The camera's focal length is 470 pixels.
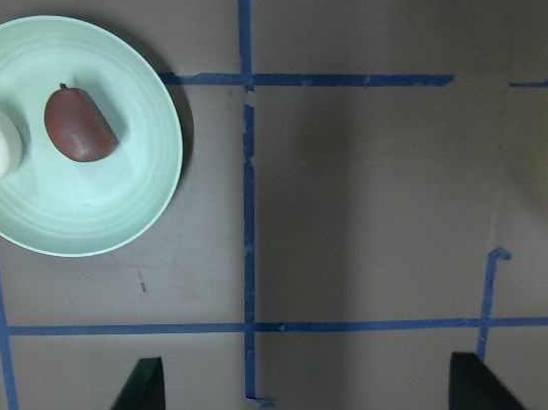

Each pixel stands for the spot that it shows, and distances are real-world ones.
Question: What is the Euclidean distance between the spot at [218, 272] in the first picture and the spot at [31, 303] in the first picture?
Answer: Somewhere around 18.4 cm.

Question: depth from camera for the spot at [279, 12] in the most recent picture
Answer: I'd estimate 40.0 cm.

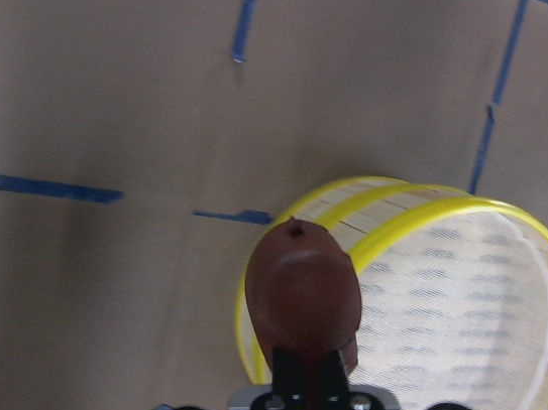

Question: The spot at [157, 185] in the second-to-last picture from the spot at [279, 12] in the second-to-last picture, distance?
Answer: The distance is about 18.5 cm.

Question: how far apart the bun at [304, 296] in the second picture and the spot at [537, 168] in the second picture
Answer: Estimated: 41.7 cm.

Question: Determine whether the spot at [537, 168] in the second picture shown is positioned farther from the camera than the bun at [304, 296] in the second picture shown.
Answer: Yep.

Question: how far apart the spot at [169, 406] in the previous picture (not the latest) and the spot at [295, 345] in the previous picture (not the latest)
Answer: Around 14.9 cm.

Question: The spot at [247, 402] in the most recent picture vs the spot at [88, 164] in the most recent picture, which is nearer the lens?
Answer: It's the spot at [247, 402] in the most recent picture.

